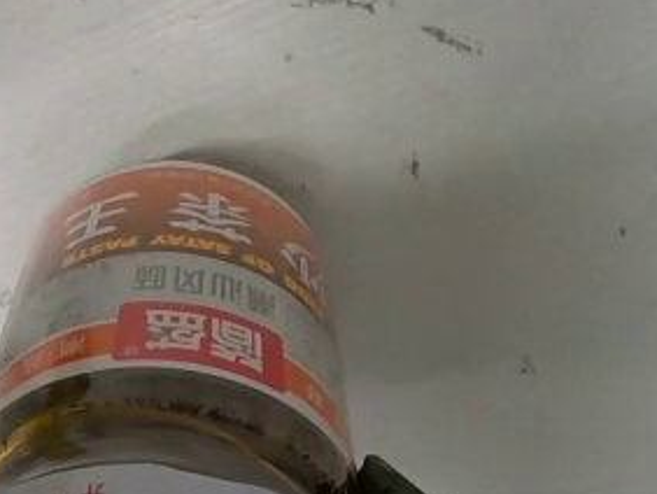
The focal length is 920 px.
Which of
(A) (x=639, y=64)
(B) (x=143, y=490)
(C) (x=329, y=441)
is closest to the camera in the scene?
(B) (x=143, y=490)

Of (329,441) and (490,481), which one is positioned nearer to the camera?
(329,441)

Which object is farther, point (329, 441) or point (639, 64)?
point (639, 64)

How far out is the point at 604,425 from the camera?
0.723ft

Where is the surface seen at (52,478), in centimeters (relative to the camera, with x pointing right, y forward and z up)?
(-3.2, 10.1, -2.7)

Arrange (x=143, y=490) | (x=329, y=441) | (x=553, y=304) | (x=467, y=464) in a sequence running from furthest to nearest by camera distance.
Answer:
1. (x=467, y=464)
2. (x=553, y=304)
3. (x=329, y=441)
4. (x=143, y=490)

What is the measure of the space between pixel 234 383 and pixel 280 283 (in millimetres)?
31

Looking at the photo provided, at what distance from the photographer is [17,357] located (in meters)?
0.13

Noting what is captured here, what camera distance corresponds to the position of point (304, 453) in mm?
121

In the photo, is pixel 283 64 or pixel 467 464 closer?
pixel 283 64

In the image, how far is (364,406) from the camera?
22.2cm

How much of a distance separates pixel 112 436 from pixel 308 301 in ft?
0.17

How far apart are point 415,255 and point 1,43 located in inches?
3.82

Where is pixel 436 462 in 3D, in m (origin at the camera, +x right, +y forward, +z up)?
(0.027, 0.229, -0.054)

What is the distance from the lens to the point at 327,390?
0.14m

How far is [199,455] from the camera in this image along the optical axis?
108 millimetres

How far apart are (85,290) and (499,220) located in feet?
0.31

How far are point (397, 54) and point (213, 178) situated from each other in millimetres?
44

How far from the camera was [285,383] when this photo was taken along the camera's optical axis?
0.415ft

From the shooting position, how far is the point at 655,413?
218 millimetres

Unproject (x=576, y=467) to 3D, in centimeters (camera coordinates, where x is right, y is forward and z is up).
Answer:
(6.0, 22.7, -5.4)

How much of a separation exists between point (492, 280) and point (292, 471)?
98mm

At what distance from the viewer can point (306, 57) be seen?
0.604 feet
